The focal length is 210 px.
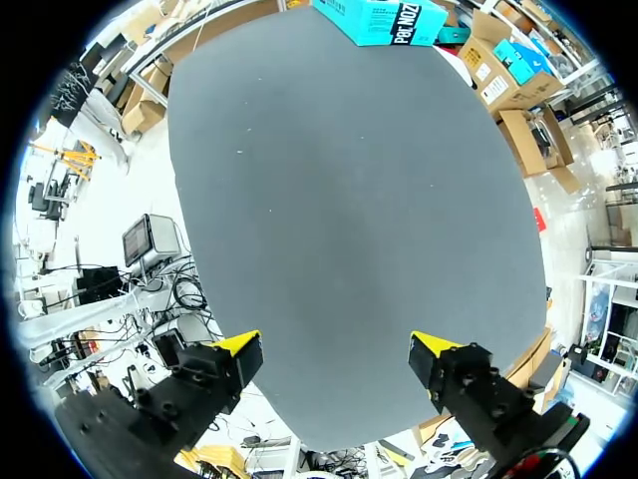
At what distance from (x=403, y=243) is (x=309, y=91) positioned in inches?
12.65

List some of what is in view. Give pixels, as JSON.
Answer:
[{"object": "shoebox", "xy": [385, 20]}]

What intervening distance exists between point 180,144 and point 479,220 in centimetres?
59.8

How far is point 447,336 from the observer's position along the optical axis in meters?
0.311

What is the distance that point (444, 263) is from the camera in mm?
307

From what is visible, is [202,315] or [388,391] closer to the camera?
[388,391]

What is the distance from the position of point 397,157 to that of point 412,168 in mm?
30

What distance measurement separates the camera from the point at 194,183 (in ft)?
0.991

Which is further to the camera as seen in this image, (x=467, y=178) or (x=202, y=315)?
(x=202, y=315)

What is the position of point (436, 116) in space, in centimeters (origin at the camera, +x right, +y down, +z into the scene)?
(19.9, -26.5, 30.2)

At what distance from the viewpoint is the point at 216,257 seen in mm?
306

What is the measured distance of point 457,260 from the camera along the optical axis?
0.307 meters

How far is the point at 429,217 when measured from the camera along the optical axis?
305 mm

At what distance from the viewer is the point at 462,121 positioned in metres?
0.302

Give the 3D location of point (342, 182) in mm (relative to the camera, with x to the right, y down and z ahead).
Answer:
(15, -109, 303)

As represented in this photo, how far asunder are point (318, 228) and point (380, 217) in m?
0.094

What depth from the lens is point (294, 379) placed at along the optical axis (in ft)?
1.017
